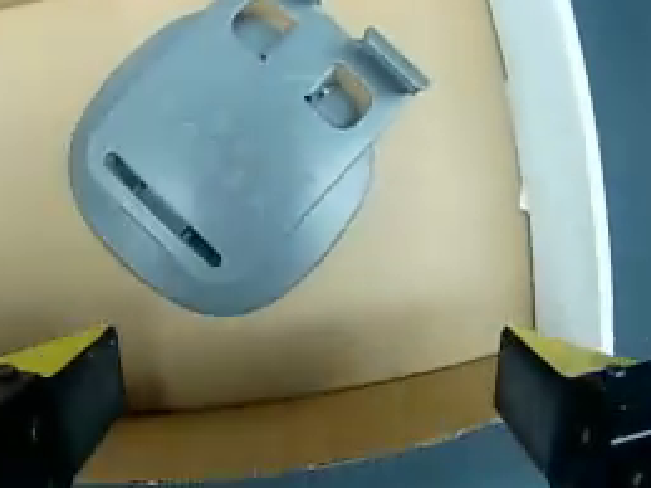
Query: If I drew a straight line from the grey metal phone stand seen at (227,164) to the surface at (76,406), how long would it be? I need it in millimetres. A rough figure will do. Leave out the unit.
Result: 82
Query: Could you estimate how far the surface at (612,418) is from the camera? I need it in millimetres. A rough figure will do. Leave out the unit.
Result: 69
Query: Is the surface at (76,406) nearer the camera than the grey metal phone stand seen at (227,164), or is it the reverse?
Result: surface at (76,406)
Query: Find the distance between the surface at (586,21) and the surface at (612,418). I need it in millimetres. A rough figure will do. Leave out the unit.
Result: 162
